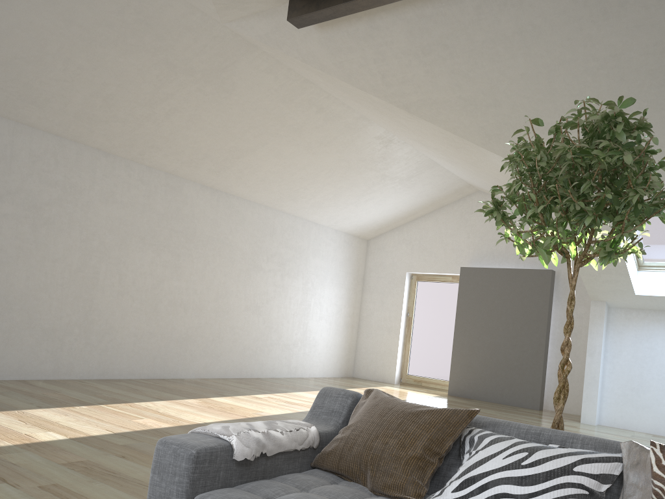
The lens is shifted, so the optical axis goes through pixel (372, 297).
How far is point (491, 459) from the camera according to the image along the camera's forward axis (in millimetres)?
1820

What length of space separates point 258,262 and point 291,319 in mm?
1257

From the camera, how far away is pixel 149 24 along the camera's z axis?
5285 millimetres

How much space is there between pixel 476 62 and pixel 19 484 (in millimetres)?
4452

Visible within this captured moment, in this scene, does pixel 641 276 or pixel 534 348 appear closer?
pixel 641 276

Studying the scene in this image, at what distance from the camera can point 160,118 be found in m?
6.62

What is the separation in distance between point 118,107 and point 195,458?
5642 mm

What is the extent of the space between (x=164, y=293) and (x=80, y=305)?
116 cm

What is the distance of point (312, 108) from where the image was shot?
7018 mm

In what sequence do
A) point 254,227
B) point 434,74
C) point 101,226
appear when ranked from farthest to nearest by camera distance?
1. point 254,227
2. point 101,226
3. point 434,74

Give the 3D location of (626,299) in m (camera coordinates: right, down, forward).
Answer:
(3.43, 0.03, 7.79)

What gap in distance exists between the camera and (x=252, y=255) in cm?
911

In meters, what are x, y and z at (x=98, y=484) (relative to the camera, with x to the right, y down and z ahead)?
(-1.44, 0.98, 3.04)

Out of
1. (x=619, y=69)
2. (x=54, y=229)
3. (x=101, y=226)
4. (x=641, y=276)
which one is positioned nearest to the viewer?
(x=619, y=69)

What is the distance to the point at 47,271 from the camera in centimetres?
653

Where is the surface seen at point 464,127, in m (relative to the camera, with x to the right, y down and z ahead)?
(0.91, -1.68, 5.70)

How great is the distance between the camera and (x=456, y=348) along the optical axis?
998 cm

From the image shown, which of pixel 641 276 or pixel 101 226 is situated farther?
pixel 641 276

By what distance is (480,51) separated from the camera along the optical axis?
4.80 m

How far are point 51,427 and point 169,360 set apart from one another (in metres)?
3.73

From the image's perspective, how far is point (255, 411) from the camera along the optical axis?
596cm

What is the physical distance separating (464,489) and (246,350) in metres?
7.69

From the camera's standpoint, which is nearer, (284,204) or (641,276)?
(641,276)
